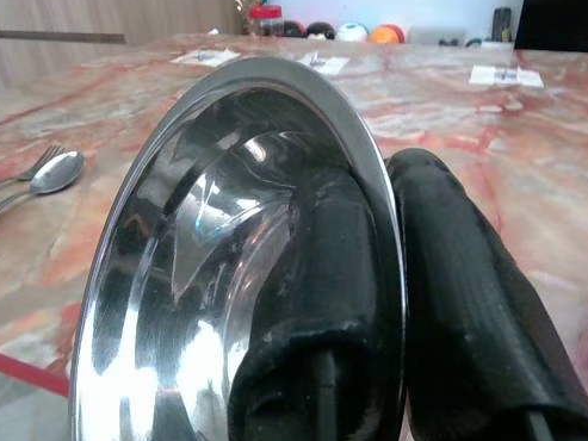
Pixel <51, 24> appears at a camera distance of 122.5 cm.
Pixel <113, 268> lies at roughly 18.6 cm from the camera.
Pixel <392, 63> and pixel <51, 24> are 90.8 cm apart.
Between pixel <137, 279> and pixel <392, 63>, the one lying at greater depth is pixel <392, 63>.
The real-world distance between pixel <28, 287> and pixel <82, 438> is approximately 16.1 cm.
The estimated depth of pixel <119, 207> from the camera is 18.1 cm.
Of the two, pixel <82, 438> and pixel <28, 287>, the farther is pixel <28, 287>.
